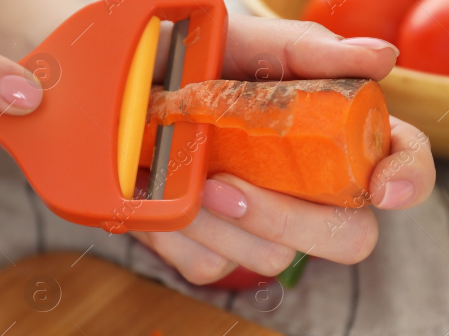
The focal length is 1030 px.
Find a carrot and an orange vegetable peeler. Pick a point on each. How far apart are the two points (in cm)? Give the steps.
Carrot: pixel (285, 133), depth: about 28.0 cm
Orange vegetable peeler: pixel (92, 107), depth: about 29.8 cm
Offset in the image plane: about 5.4 cm
Depth offset = 29.8 - 28.0 = 1.8 cm
Distance = sqrt(offset in the image plane^2 + depth offset^2) = sqrt(5.4^2 + 1.8^2) = 5.7 cm
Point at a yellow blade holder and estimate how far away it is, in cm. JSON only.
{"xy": [140, 77], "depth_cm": 29.7}
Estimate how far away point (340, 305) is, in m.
0.372
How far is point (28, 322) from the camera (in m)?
0.377
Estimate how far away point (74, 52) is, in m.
0.302
